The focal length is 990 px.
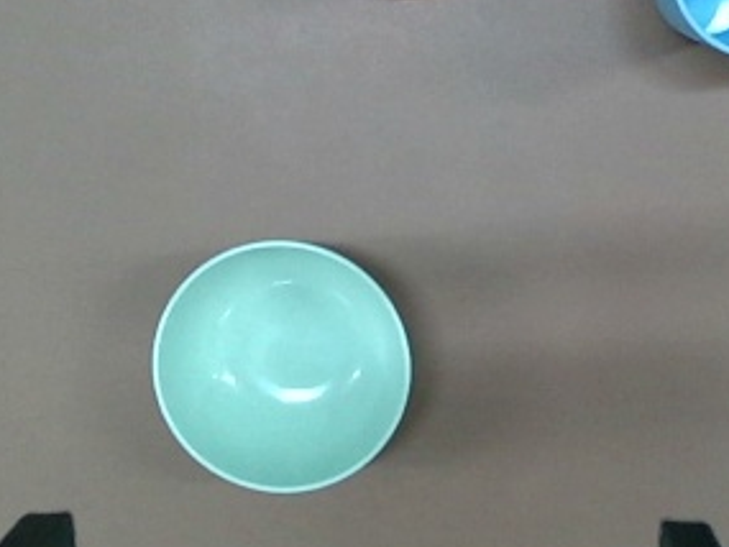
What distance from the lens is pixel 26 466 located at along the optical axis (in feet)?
2.001

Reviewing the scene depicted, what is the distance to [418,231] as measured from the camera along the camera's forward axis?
56.3 centimetres

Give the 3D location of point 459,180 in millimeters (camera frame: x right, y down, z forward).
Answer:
(54, -53, 555)

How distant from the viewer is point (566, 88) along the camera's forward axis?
53.8cm

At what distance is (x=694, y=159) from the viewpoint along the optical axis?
21.22 inches

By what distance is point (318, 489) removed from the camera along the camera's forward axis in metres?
0.598

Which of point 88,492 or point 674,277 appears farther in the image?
point 88,492

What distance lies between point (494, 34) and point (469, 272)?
0.135 m

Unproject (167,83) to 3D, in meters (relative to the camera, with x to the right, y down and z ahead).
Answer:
(-0.110, -0.108, 0.559)

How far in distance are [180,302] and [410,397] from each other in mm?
142

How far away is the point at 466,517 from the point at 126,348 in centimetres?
22.1

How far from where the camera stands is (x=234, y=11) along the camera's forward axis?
54.8cm

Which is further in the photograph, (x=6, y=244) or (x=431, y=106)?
(x=6, y=244)

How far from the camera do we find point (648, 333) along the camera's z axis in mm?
560

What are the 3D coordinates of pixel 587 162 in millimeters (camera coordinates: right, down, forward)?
(125, -62, 545)

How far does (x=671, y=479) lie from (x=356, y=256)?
0.223m

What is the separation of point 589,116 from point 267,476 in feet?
0.868

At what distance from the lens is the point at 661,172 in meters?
0.542

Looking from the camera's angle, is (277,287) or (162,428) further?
(162,428)

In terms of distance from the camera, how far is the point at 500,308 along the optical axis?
566mm

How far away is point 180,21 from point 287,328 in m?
0.183
